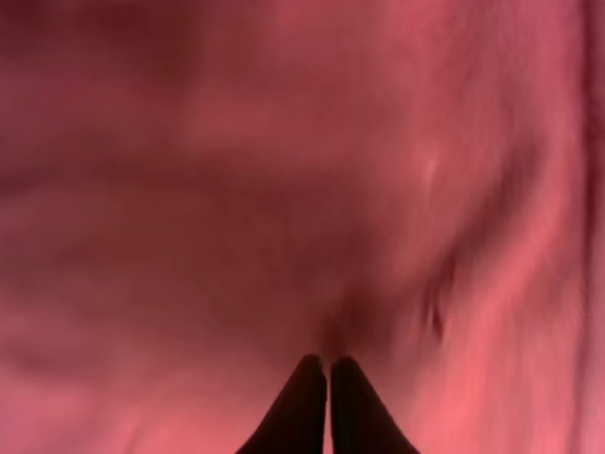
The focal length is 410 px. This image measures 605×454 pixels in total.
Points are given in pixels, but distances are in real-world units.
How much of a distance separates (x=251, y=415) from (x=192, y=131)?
0.079m

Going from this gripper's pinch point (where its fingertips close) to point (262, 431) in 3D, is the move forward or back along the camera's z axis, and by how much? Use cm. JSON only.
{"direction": "back", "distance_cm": 3.4}

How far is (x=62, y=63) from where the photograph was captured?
0.329ft

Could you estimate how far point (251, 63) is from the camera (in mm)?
98

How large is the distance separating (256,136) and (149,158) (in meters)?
0.028

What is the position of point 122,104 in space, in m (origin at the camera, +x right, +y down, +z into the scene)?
(-0.044, -0.030, 0.103)

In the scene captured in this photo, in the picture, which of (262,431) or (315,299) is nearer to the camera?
(262,431)

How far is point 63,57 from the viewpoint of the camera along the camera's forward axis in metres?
0.100

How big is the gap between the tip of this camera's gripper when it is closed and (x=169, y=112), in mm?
74

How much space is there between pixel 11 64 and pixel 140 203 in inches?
1.69

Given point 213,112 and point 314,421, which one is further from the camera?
point 213,112

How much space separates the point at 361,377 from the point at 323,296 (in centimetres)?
3.8

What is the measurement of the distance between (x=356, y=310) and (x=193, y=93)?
0.232ft

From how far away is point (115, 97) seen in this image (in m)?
0.102

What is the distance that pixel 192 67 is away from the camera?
3.90 inches

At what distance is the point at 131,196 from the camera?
10.8cm

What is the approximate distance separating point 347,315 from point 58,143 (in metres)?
0.087

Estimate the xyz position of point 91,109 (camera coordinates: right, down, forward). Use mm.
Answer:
(-52, -29, 103)

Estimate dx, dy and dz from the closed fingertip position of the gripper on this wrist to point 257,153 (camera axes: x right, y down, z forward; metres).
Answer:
(-0.017, -0.053, 0.010)

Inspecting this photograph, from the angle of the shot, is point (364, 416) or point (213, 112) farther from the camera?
point (213, 112)

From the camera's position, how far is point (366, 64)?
97 millimetres

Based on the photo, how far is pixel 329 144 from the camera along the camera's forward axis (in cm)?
10.4

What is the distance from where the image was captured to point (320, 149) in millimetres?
104

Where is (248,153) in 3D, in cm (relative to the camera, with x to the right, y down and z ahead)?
(-1.3, -1.9, 10.5)
